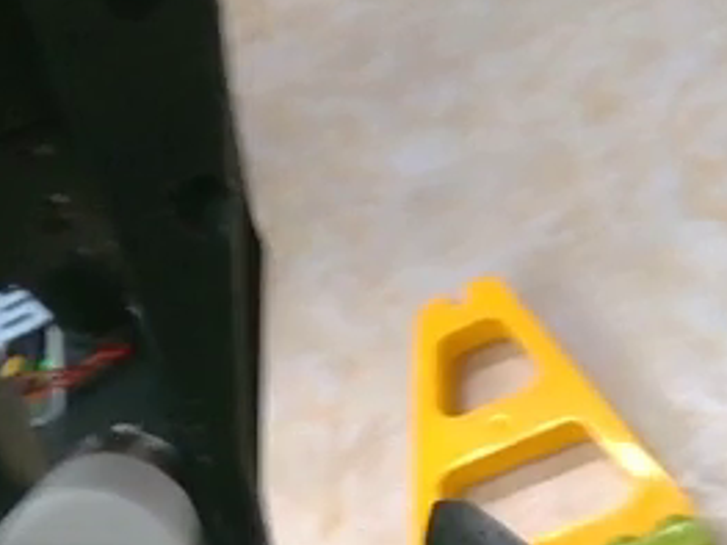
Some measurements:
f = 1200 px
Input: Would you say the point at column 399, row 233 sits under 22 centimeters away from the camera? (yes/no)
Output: No.
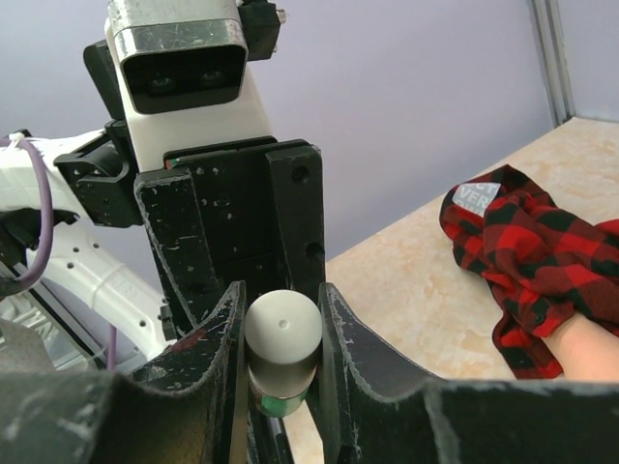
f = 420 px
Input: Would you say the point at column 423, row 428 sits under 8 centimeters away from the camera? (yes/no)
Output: Yes.
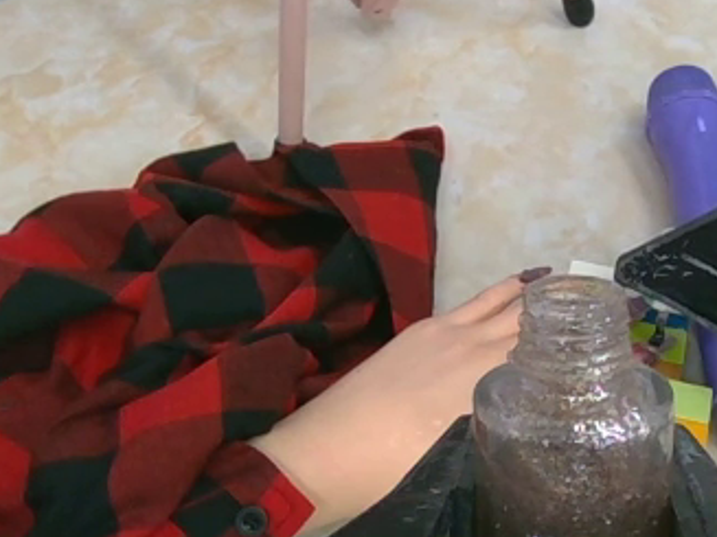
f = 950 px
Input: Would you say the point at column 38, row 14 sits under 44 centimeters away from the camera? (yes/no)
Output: No.
